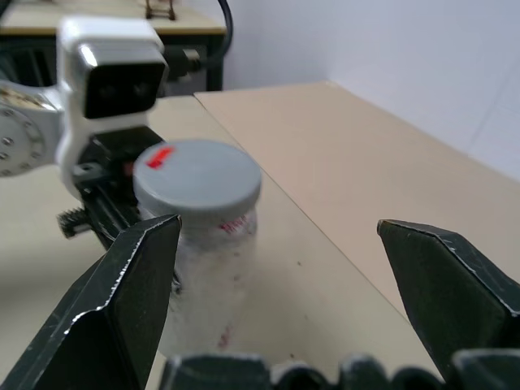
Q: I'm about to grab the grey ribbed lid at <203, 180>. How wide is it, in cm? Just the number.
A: 4.9
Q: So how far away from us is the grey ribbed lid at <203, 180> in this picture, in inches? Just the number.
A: 4.9
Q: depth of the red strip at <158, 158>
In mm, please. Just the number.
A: 133
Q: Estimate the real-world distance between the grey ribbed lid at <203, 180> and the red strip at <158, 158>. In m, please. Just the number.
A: 0.024
